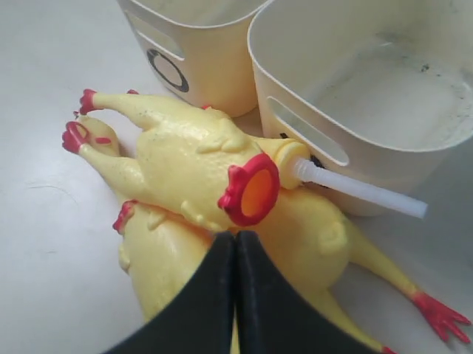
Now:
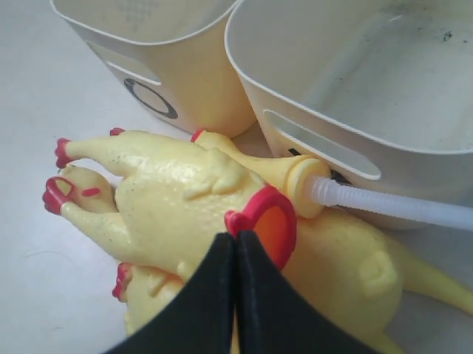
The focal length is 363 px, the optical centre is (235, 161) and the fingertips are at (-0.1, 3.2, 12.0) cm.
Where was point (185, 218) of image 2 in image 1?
[195, 167]
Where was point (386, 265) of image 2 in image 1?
[340, 232]
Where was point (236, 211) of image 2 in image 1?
[238, 166]
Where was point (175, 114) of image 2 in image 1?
[187, 88]
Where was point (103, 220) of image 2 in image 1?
[119, 161]
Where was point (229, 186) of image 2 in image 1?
[235, 146]
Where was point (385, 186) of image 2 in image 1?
[350, 172]
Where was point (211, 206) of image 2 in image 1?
[217, 160]
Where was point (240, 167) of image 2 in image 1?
[245, 134]
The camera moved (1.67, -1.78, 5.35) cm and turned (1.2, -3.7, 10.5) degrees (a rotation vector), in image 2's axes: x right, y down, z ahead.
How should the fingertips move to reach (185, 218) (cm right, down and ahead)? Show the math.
Match in image 1: (195, 167)
Lens distortion: small
Corrected for the turn = (195, 167) rotated by (-1.2, 3.7, -10.5) degrees = (221, 180)
Disparity in y = 180 − 218 = -38 px
Pixels from centre = 180 − 161 = 19 px
Depth = (focal length × move down − pixels from centre × move ahead) / disparity = (363 × (-1.78) − 19 × 5.35) / (-38) = (-646.14 − 101.65) / (-38) = -747.79 / (-38) = 19.7 cm
Right of the camera = (x − centre x) × depth / focal length = (185 − 235) × 19.7 / 363 = -2.7 cm
Down from the camera = (y − centre y) × depth / focal length = (218 − 161) × 19.7 / 363 = 3.1 cm
From the fingertips = (right, down, depth) − fingertips = (-2.7, 3.1, 19.7) − (-0.1, 3.2, 12.0) = (-2.6, -0.1, 7.7) cm
Would closing now pinch that exact spot? no
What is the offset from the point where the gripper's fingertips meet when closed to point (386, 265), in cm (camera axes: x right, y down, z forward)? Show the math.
Match in image 1: (340, 232)
Lens distortion: small
Corrected for the turn = (340, 232) rotated by (-1.2, 3.7, -10.5) degrees = (379, 218)
Disparity in y = 218 − 265 = -47 px
Pixels from centre = 218 − 161 = 57 px
Depth = (focal length × move down − pixels from centre × move ahead) / disparity = (363 × (-1.78) − 57 × 5.35) / (-47) = (-646.14 − 304.95) / (-47) = -951.09 / (-47) = 20.2 cm
Right of the camera = (x − centre x) × depth / focal length = (386 − 235) × 20.2 / 363 = 8.4 cm
Down from the camera = (y − centre y) × depth / focal length = (265 − 161) × 20.2 / 363 = 5.8 cm
From the fingertips = (right, down, depth) − fingertips = (8.4, 5.8, 20.2) − (-0.1, 3.2, 12.0) = (8.5, 2.6, 8.2) cm
Would closing now pinch that exact spot? no
